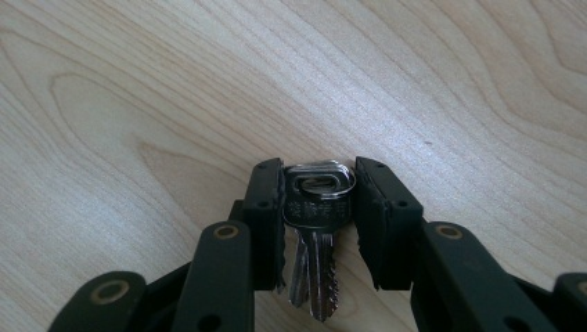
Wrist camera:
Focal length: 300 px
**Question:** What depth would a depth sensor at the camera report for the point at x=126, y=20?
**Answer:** 113 millimeters

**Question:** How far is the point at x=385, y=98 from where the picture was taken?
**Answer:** 111 millimeters

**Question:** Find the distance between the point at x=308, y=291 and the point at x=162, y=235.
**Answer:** 59 millimeters

